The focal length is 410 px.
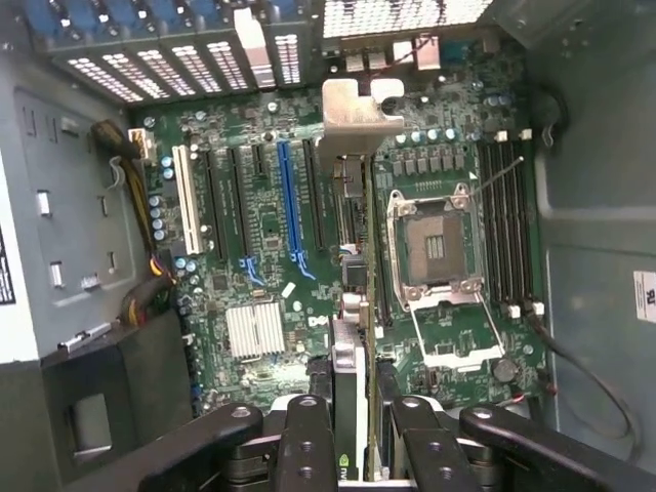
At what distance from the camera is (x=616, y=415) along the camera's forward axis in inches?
10.76

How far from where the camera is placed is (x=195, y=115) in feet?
1.06

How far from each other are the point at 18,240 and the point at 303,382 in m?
0.23

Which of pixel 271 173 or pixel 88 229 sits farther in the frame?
pixel 271 173

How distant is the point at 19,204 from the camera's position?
0.19m

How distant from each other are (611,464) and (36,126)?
0.895ft

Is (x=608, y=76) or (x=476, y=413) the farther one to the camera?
(x=608, y=76)

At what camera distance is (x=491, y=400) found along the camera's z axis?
35.2cm

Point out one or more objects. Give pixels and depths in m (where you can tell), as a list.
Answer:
- gpu [354, 309]
- processor socket [436, 247]: 0.338 m

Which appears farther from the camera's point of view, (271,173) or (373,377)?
(271,173)

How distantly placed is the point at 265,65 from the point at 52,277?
0.19 m

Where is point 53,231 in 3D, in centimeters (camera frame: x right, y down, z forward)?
(-14.8, -1.1, 21.6)

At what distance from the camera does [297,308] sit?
33.7 centimetres

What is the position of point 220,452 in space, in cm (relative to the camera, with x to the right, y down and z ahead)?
(-2.4, 4.6, 9.1)

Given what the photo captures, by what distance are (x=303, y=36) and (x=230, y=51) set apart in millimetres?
46

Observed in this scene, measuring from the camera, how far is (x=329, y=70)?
31.9cm

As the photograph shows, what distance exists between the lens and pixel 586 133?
0.28 meters

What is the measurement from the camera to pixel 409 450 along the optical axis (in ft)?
0.27
